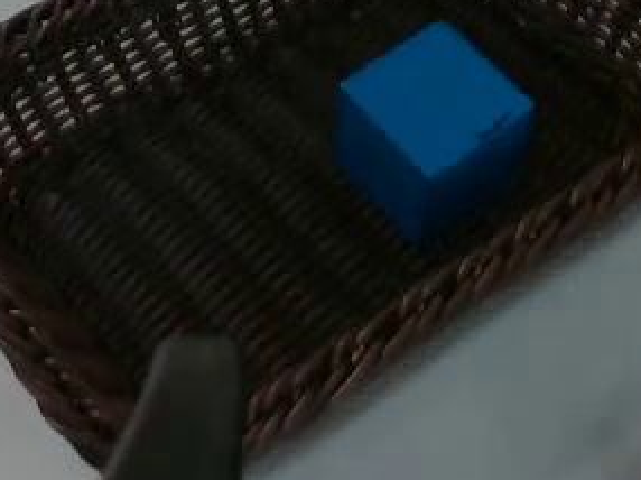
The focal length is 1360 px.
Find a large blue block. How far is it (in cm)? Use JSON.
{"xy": [429, 126], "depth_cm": 47.9}
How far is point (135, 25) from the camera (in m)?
0.540
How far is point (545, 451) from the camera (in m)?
0.471
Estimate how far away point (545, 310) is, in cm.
50.6
